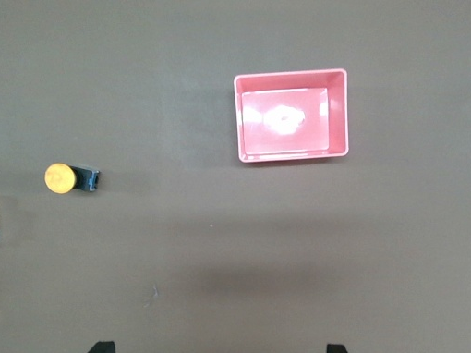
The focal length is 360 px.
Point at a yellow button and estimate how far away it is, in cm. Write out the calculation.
Location: (59, 176)
Edges: (49, 167), (71, 189)
Span in pixels = sqrt((71 - 49)**2 + (189 - 167)**2) = 31 px
True span ~ 4.0 cm
Distance from the camera = focal length * true span / span in pixels = 360 * 4.0 / 31 = 46.5 cm
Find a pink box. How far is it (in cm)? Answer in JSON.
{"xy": [292, 113], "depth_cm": 52.4}
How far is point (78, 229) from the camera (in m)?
0.55
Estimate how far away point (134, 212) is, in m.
0.55
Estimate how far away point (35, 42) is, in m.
0.50
